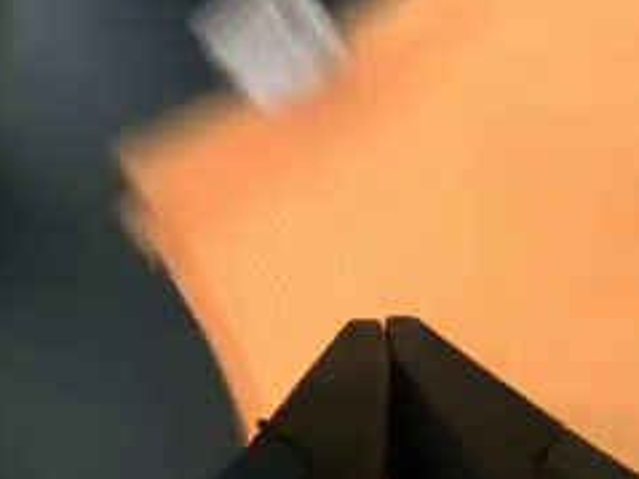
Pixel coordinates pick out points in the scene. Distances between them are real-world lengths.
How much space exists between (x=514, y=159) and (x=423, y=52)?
0.03 meters

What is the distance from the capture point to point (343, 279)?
15.8 centimetres

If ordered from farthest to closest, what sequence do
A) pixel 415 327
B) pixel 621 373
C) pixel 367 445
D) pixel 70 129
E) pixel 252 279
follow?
pixel 70 129
pixel 252 279
pixel 621 373
pixel 415 327
pixel 367 445

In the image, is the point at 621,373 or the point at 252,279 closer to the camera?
the point at 621,373

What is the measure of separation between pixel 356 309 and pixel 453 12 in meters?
0.06

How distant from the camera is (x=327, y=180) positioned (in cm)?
16.6

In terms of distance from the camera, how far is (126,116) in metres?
0.21

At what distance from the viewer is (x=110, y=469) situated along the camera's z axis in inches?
7.32

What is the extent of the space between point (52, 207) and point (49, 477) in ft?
0.22

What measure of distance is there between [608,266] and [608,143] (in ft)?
0.07

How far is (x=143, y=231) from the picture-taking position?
0.649 ft

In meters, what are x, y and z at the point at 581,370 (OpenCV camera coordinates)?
(0.039, 0.019, 0.131)

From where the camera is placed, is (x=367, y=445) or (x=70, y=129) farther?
(x=70, y=129)

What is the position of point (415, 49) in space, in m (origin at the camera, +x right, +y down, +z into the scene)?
(0.018, -0.036, 0.161)

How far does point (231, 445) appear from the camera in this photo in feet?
0.56

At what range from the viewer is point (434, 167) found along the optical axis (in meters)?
0.15

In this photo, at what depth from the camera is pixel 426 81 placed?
0.16 m

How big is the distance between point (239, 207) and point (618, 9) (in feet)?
0.27

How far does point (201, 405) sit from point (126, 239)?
46 millimetres

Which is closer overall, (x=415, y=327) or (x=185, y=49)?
(x=415, y=327)

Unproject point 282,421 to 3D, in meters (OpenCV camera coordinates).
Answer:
(-0.003, 0.016, 0.075)

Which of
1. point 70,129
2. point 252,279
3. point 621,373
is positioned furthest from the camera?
point 70,129

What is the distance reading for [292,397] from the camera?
8.0 centimetres
